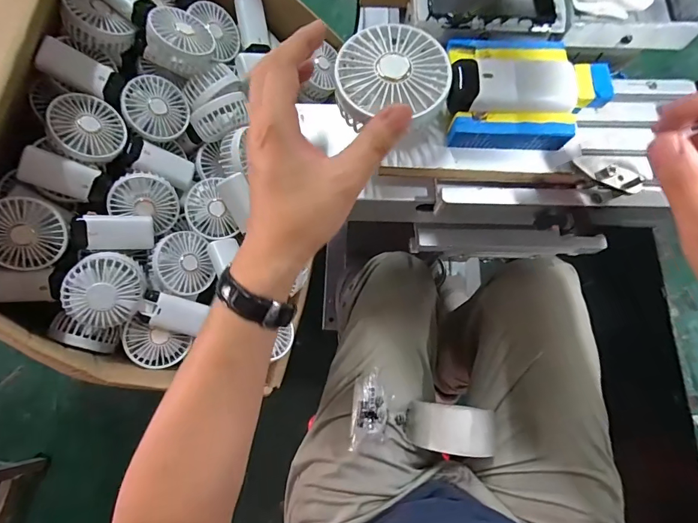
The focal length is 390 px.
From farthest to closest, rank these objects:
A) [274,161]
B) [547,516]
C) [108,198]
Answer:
[108,198], [547,516], [274,161]

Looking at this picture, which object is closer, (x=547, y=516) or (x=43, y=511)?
(x=547, y=516)

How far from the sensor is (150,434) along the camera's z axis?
11.15 inches

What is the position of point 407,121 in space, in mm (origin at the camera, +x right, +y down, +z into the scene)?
(39, -94, 265)

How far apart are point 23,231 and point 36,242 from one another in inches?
0.74

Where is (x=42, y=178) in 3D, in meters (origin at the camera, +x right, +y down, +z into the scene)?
(-0.385, -0.105, 0.476)

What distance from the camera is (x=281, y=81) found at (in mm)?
257

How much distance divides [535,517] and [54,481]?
1.199 m

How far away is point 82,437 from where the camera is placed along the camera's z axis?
3.635 ft

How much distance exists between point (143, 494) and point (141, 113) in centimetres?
47.8

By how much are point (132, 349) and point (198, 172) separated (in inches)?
10.84

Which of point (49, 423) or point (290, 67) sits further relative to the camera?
point (49, 423)

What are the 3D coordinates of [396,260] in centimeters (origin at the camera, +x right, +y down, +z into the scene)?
(6.7, -0.3, 56.5)

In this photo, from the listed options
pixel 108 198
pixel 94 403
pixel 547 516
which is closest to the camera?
pixel 547 516

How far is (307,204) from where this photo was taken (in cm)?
25.5

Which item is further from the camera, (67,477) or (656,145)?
(67,477)

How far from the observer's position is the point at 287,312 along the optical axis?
290 millimetres

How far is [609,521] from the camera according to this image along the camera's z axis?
0.454 meters

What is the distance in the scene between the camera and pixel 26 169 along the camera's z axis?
0.463 meters

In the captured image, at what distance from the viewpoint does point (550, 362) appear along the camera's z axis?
18.03 inches

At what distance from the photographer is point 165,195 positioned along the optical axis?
21.23 inches

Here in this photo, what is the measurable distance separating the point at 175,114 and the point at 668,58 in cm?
167.3

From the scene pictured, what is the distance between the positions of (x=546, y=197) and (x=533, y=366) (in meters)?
0.214
